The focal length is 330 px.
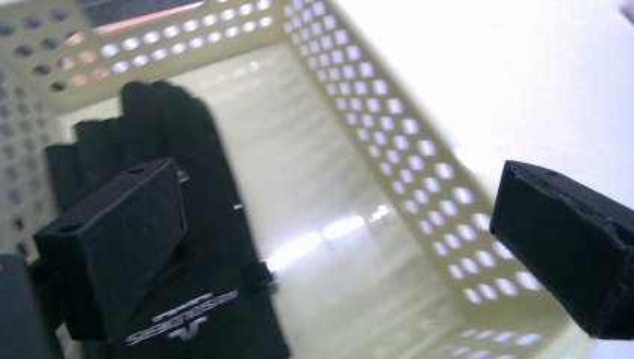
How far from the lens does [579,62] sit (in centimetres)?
30.6

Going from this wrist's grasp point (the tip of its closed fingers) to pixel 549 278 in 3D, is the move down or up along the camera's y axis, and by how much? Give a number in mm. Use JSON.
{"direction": "down", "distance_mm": 19}

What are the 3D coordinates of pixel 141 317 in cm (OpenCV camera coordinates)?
(-9.0, 7.1, 16.5)

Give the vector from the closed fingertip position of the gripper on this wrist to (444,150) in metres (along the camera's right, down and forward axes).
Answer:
(0.052, -0.016, 0.044)

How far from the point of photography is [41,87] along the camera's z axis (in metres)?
0.222

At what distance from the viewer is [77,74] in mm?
227

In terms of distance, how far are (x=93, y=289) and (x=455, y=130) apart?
260 millimetres

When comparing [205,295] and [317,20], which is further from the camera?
[317,20]

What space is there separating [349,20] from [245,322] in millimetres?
180

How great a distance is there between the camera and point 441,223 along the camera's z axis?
0.589 ft

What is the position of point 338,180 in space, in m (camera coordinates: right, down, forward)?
(0.015, 0.000, 0.229)

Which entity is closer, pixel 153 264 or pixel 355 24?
pixel 153 264

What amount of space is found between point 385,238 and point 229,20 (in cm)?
20.1

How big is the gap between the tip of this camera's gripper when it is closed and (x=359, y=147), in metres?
0.126

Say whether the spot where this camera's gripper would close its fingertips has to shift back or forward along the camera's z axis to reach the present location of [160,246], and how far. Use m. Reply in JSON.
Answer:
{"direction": "back", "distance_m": 0.035}

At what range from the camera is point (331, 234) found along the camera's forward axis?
0.211 m

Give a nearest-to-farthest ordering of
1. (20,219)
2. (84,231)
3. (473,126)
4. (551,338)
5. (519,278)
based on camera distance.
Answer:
(84,231) < (551,338) < (519,278) < (20,219) < (473,126)

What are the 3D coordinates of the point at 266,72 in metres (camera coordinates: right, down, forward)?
(-0.042, -0.089, 0.270)

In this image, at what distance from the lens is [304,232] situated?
8.28 inches

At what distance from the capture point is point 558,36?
320 mm

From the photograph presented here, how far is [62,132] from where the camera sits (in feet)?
0.760

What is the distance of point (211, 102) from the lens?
0.252 metres

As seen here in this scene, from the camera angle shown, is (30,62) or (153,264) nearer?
(153,264)

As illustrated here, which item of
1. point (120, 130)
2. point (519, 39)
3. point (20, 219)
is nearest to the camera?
point (20, 219)

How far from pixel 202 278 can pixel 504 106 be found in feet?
0.885

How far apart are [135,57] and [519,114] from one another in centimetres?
30.9

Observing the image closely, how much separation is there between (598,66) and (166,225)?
15.56 inches
